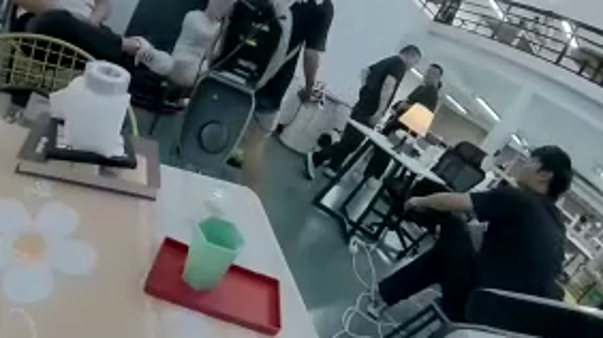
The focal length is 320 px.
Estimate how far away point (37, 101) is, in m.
0.687
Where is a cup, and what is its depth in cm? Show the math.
Position in the image: (210, 257)
Endpoints: (190, 284), (227, 219)
Size in pixels = sqrt((227 - 190)^2 + (284 - 219)^2) = 75 px
True size ≈ 10.2 cm
Distance from the camera = focal length * true size / size in pixels = 320 * 10.2 / 75 = 43.5 cm
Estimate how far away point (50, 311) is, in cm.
30.5
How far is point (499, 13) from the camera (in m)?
4.012
